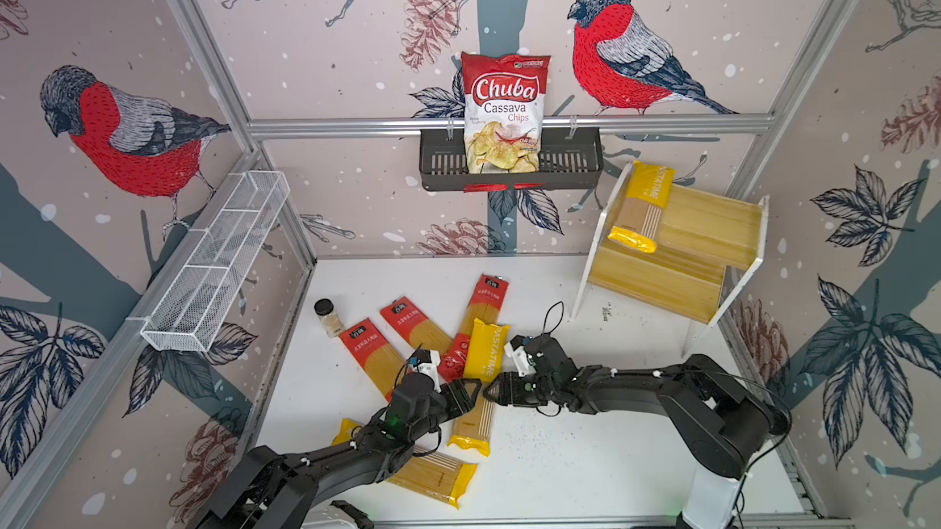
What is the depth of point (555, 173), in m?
1.078
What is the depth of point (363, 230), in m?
1.213
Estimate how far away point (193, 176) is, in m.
0.812
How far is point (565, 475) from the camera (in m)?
0.843
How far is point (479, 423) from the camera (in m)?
0.883
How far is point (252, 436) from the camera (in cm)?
94.2
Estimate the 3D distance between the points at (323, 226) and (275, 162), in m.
0.220
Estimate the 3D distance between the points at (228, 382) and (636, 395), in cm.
83.9
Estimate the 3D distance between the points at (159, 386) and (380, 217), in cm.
65.5
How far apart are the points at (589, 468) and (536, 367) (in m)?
0.268
